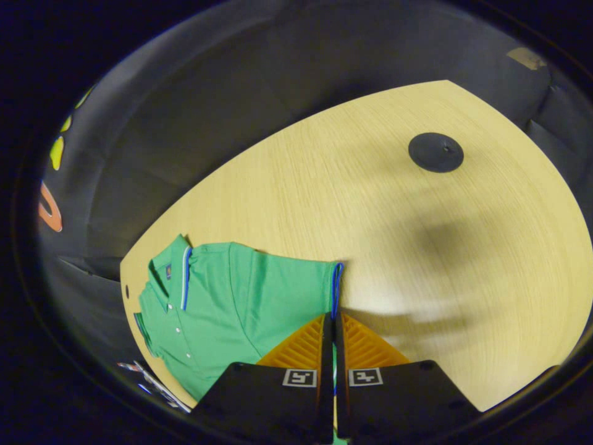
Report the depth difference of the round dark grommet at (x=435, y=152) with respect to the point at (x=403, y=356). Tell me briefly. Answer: About 0.075 meters further away.
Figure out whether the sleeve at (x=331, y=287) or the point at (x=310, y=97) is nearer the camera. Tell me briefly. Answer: The sleeve at (x=331, y=287) is in front.
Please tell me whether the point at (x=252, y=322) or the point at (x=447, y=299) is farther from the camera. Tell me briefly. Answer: Probably the point at (x=252, y=322).
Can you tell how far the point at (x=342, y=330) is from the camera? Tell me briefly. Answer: Somewhere near 0.105 meters.
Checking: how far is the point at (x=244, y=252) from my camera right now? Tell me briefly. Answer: Looks like 0.211 meters.
